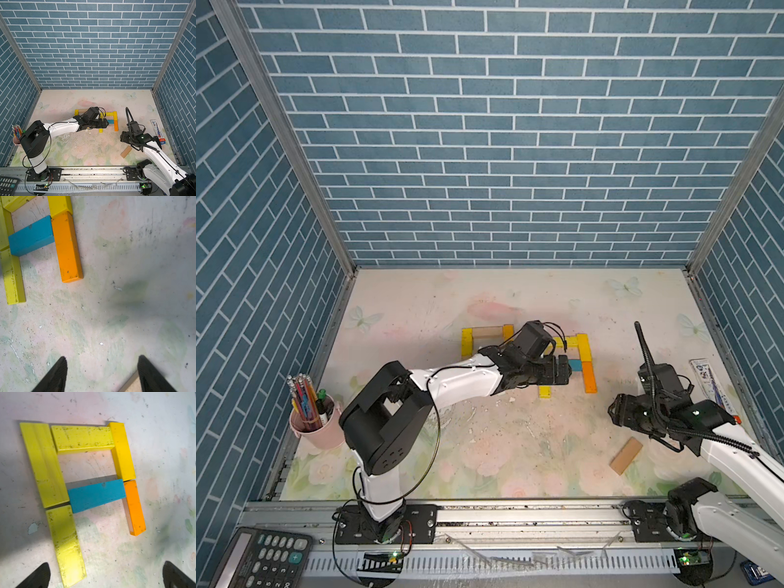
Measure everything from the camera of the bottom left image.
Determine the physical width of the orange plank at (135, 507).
approx. 3.1 cm
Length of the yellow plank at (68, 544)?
approx. 8.8 cm
